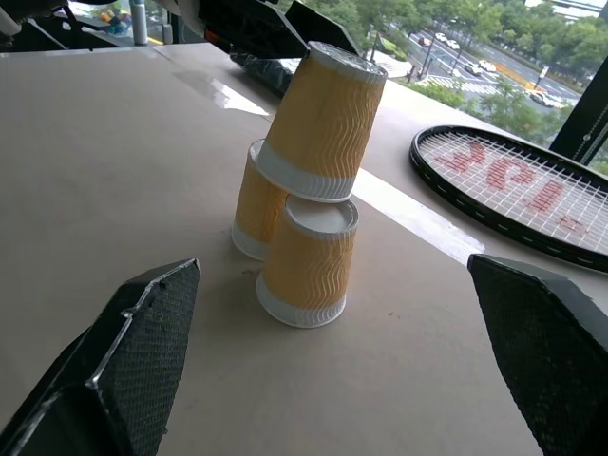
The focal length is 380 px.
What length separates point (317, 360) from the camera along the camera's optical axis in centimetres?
25.5

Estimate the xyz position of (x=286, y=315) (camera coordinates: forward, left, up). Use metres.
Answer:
(0.271, 0.009, -0.063)

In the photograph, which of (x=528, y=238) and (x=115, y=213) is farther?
(x=528, y=238)

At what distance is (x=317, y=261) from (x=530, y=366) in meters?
0.174

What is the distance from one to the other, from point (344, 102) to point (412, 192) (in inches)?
9.74

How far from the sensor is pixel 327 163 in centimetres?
23.7

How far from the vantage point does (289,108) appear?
0.233 meters

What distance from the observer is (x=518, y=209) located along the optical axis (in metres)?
0.426

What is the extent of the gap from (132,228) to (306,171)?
6.82 inches

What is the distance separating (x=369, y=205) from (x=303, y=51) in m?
0.213

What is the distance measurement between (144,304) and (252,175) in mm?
225

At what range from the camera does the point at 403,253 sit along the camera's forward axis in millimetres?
351

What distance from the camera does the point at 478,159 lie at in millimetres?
511

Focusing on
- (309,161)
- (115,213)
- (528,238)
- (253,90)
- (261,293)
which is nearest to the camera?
(309,161)

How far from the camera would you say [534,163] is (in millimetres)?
528

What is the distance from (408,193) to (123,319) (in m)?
0.405

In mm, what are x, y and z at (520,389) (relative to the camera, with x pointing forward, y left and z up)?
(79, -47, -35)

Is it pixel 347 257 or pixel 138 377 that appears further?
pixel 347 257

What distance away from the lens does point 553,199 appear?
17.95 inches

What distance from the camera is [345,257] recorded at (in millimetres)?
255

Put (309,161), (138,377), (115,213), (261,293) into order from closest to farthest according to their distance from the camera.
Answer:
(138,377) < (309,161) < (261,293) < (115,213)

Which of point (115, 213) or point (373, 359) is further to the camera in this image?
point (115, 213)

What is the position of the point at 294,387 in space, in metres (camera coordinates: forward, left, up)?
(0.237, 0.004, -0.101)
